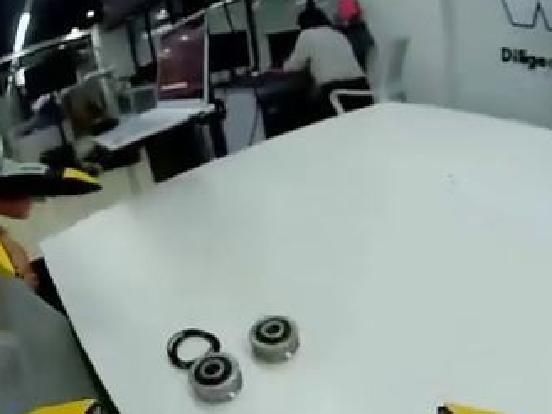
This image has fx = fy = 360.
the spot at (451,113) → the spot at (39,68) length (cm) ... 331.3
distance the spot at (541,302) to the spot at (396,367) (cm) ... 18.0
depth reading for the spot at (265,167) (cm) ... 71.1
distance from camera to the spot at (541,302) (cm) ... 28.1
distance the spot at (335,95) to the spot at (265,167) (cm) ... 148.3
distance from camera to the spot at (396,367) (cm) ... 25.4
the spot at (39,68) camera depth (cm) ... 259.2
